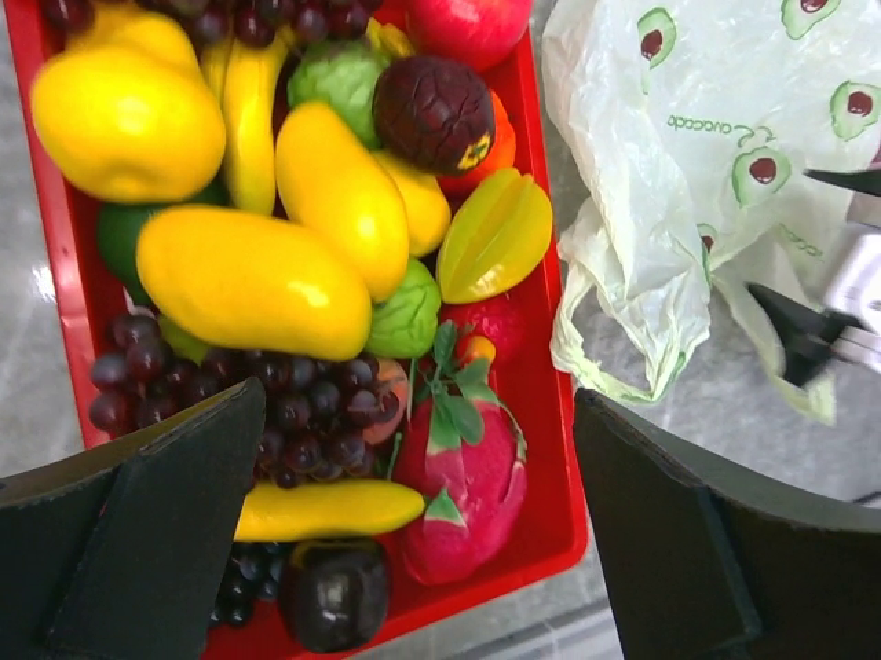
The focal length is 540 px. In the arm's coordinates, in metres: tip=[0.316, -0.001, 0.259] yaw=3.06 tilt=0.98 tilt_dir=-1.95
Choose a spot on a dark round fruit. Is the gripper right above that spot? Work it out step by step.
Dark round fruit: pixel (432, 103)
Spot straight below the gripper: (318, 376)
Error right in the picture ~ 0.051 m
Error up in the picture ~ 0.143 m
Picture right, in the arm's axes = (cos(yaw), sin(yaw)) = (cos(3.06), sin(3.06)) = (-0.997, 0.082)
Picture up, in the arm's axes = (-sin(yaw), cos(yaw)) = (-0.082, -0.997)
Move = error right * picture right + error up * picture up = 0.051 * (-0.997, 0.082) + 0.143 * (-0.082, -0.997) = (-0.063, -0.138) m
Goal = tip + move = (0.316, -0.001) + (-0.063, -0.138) = (0.253, -0.139) m
Length of the move = sqrt((-0.063)**2 + (-0.138)**2) = 0.152 m
Lined up (within 0.02 m)? 0.152 >= 0.02, so no
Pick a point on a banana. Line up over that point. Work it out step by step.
Banana: pixel (252, 68)
Spot straight below the gripper: (318, 376)
Error right in the picture ~ -0.035 m
Error up in the picture ~ 0.168 m
Picture right, in the arm's axes = (cos(yaw), sin(yaw)) = (cos(3.06), sin(3.06)) = (-0.997, 0.082)
Picture up, in the arm's axes = (-sin(yaw), cos(yaw)) = (-0.082, -0.997)
Move = error right * picture right + error up * picture up = -0.035 * (-0.997, 0.082) + 0.168 * (-0.082, -0.997) = (0.021, -0.170) m
Goal = tip + move = (0.316, -0.001) + (0.021, -0.170) = (0.337, -0.171) m
Length of the move = sqrt(0.021**2 + (-0.170)**2) = 0.171 m
Lined up already (within 0.02 m)? 0.171 >= 0.02, so no
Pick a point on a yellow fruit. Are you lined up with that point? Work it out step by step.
Yellow fruit: pixel (245, 281)
Spot straight below the gripper: (318, 376)
Error right in the picture ~ -0.039 m
Error up in the picture ~ 0.044 m
Picture right, in the arm's axes = (cos(yaw), sin(yaw)) = (cos(3.06), sin(3.06)) = (-0.997, 0.082)
Picture up, in the arm's axes = (-sin(yaw), cos(yaw)) = (-0.082, -0.997)
Move = error right * picture right + error up * picture up = -0.039 * (-0.997, 0.082) + 0.044 * (-0.082, -0.997) = (0.035, -0.047) m
Goal = tip + move = (0.316, -0.001) + (0.035, -0.047) = (0.351, -0.048) m
Length of the move = sqrt(0.035**2 + (-0.047)**2) = 0.059 m
Lined up (within 0.02 m)? 0.059 >= 0.02, so no
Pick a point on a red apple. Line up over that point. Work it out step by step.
Red apple: pixel (475, 33)
Spot straight below the gripper: (318, 376)
Error right in the picture ~ 0.088 m
Error up in the picture ~ 0.204 m
Picture right, in the arm's axes = (cos(yaw), sin(yaw)) = (cos(3.06), sin(3.06)) = (-0.997, 0.082)
Picture up, in the arm's axes = (-sin(yaw), cos(yaw)) = (-0.082, -0.997)
Move = error right * picture right + error up * picture up = 0.088 * (-0.997, 0.082) + 0.204 * (-0.082, -0.997) = (-0.104, -0.196) m
Goal = tip + move = (0.316, -0.001) + (-0.104, -0.196) = (0.212, -0.197) m
Length of the move = sqrt((-0.104)**2 + (-0.196)**2) = 0.222 m
Lined up already (within 0.02 m)? 0.222 >= 0.02, so no
